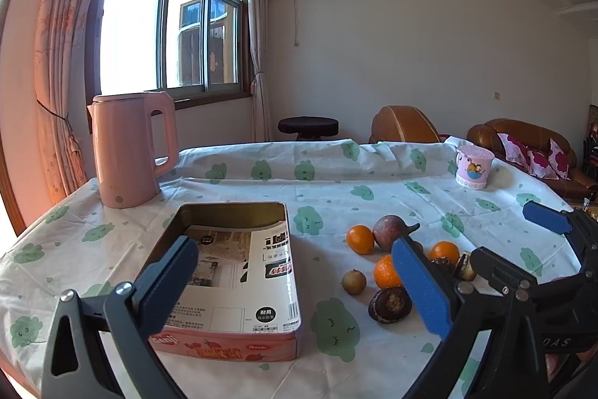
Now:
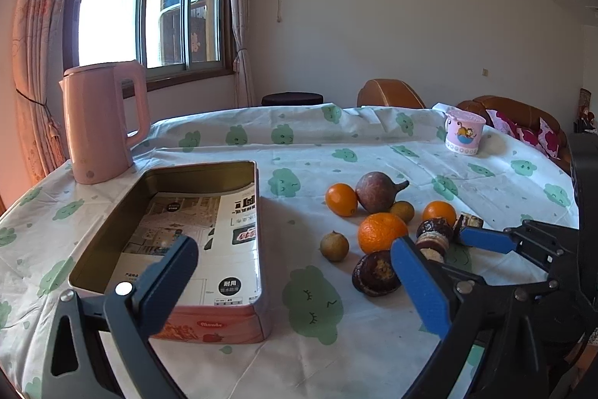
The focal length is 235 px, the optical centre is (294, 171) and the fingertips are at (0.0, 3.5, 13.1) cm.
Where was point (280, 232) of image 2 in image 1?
[306, 268]
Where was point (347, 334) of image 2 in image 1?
[362, 354]
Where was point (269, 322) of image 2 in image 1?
[302, 344]
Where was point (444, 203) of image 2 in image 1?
[449, 244]
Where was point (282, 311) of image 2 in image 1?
[310, 336]
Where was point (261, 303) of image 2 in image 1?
[301, 329]
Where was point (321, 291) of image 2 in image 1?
[342, 319]
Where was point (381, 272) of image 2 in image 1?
[392, 305]
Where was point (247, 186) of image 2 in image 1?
[276, 224]
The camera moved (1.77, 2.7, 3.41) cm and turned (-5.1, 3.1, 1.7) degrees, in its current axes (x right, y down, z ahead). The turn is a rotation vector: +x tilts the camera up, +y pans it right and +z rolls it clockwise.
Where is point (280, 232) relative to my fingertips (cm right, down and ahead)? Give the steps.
Same point in image 1: (306, 268)
Lens distortion: too large to triangulate
Depth ~ 23.1 cm
Right of the camera ~ -1.4 cm
Down from the camera ~ 6.2 cm
Offset = (right, down, depth) - fingertips = (-1.4, 6.2, 23.1) - (0.0, 3.5, 13.1) = (-1.4, 2.7, 10.0) cm
Would the fingertips close on that exact spot? no
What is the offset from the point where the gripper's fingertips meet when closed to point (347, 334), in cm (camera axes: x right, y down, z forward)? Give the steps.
Same point in image 1: (362, 354)
Lens distortion: too large to triangulate
Depth ~ 12.8 cm
Right of the camera ~ 3.6 cm
Down from the camera ~ 11.1 cm
Offset = (right, down, depth) - fingertips = (3.6, 11.1, 12.8) - (0.0, 3.5, 13.1) = (3.6, 7.6, -0.3) cm
Would the fingertips close on that exact spot? no
